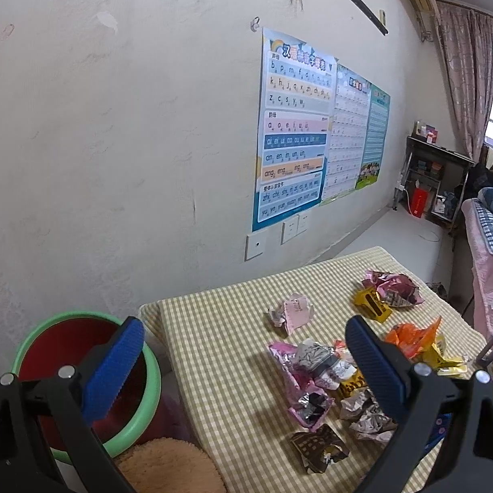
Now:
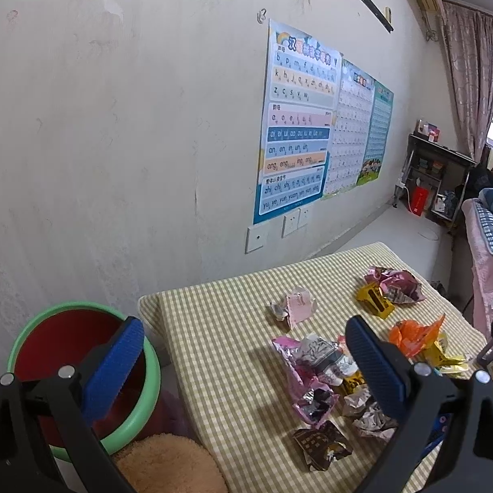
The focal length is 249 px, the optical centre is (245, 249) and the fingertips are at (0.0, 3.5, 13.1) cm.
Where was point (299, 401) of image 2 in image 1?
[295, 405]
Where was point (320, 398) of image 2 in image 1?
[316, 402]
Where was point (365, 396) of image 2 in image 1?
[360, 400]
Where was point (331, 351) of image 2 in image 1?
[327, 356]
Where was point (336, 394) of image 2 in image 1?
[332, 398]
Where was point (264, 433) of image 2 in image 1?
[262, 437]
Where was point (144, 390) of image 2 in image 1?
[145, 396]
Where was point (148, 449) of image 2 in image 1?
[149, 452]
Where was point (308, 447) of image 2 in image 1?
[306, 450]
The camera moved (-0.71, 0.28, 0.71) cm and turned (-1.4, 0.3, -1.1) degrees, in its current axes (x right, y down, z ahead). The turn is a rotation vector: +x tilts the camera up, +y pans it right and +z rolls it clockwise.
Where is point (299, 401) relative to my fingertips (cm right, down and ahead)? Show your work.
Same point in image 1: (295, 405)
Lens distortion: too large to triangulate
Estimated depth ≈ 20.7 cm
Right of the camera ≈ 5.3 cm
Down from the camera ≈ 15.0 cm
From the fingertips = (right, down, depth) - fingertips = (5.3, 15.0, 20.7) - (0.0, 3.5, 13.1) = (5.3, 11.5, 7.6) cm
Between the fingers? no
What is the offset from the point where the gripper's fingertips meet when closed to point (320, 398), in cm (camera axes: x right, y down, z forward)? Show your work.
Same point in image 1: (316, 402)
Lens distortion: too large to triangulate
Estimated depth ≈ 20.4 cm
Right of the camera ≈ 7.4 cm
Down from the camera ≈ 14.6 cm
From the fingertips = (right, down, depth) - fingertips = (7.4, 14.6, 20.4) - (0.0, 3.5, 13.1) = (7.4, 11.1, 7.3) cm
Between the fingers? no
